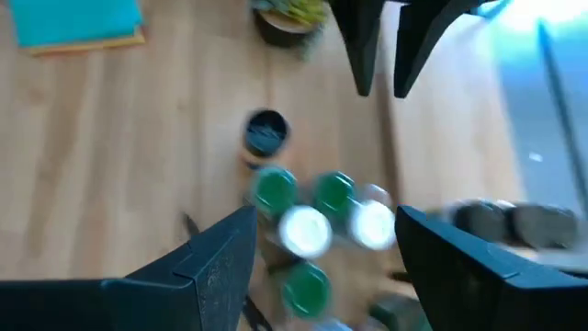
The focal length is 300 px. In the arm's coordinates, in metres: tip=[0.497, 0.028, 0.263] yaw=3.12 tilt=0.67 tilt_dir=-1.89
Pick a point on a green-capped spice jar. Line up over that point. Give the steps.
Green-capped spice jar: pixel (274, 185)
Where the gripper would land: (258, 238)
Error right in the picture ≈ 0.003 m
Error up in the picture ≈ 0.045 m
Picture right, in the arm's axes = (cos(yaw), sin(yaw)) = (cos(3.12), sin(3.12)) = (-1.000, 0.022)
Picture up, in the arm's axes = (-sin(yaw), cos(yaw)) = (-0.022, -1.000)
Move = error right * picture right + error up * picture up = 0.003 * (-1.000, 0.022) + 0.045 * (-0.022, -1.000) = (-0.004, -0.045) m
Goal = tip + move = (0.497, 0.028) + (-0.004, -0.045) = (0.493, -0.017) m
Distance to move = sqrt((-0.004)^2 + (-0.045)^2) = 0.045 m
Lined up to begin with (within 0.02 m)? 0.045 >= 0.02, so no
